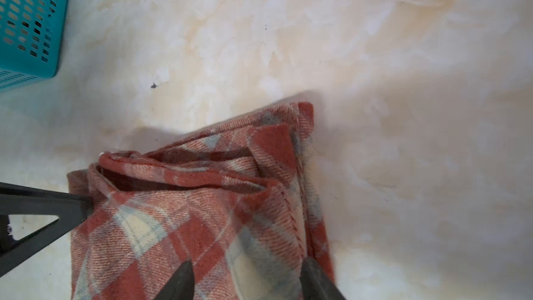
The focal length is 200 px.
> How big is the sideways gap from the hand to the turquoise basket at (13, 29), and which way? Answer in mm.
Left: 302 mm
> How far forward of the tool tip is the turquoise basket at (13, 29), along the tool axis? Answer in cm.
24.5 cm
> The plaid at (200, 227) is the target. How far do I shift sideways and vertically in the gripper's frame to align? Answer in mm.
Left: 34 mm and down: 26 mm
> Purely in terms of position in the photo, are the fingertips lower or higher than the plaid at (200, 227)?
Lower
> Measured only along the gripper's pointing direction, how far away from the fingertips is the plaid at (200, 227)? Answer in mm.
51 mm
